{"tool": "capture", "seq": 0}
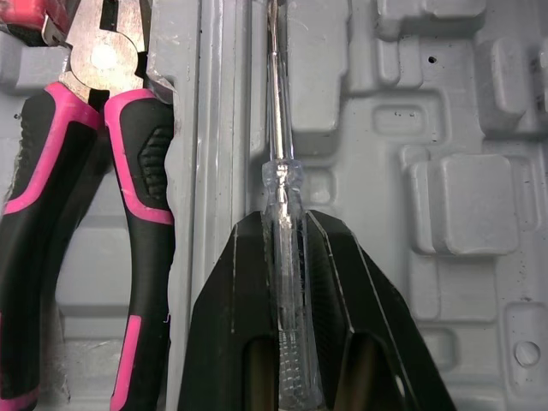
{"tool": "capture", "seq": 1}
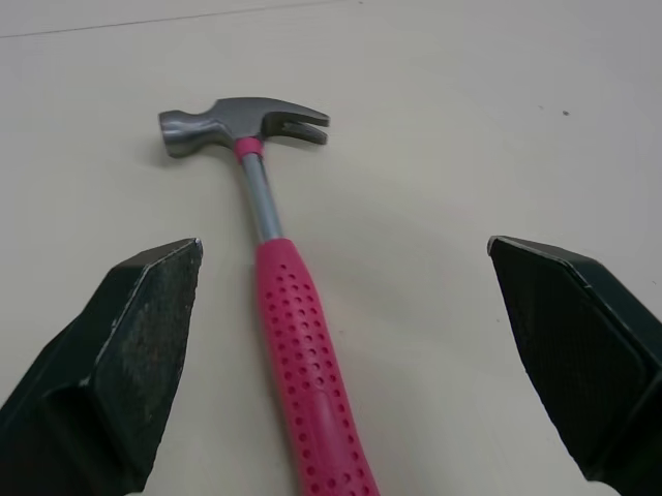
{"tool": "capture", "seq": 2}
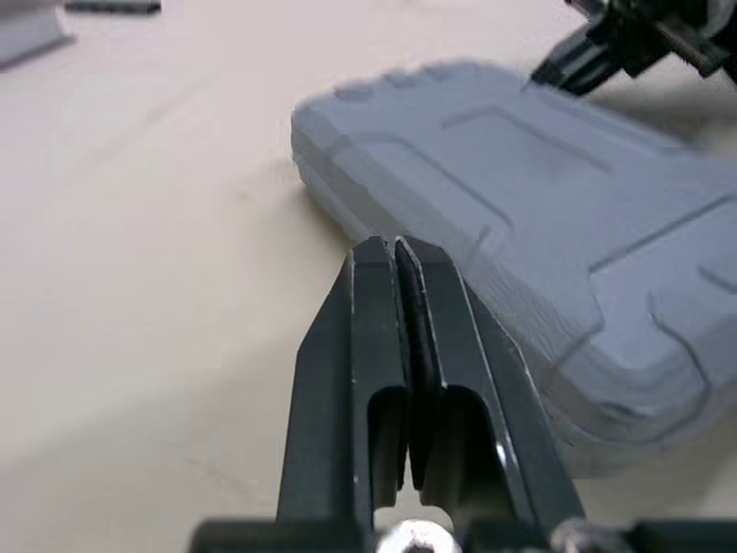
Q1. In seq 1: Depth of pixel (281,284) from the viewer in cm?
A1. 14.2 centimetres

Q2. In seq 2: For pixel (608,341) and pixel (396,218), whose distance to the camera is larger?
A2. pixel (396,218)

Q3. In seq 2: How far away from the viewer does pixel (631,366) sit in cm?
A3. 9.4 centimetres

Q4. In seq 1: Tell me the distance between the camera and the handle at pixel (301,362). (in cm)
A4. 13.0 centimetres

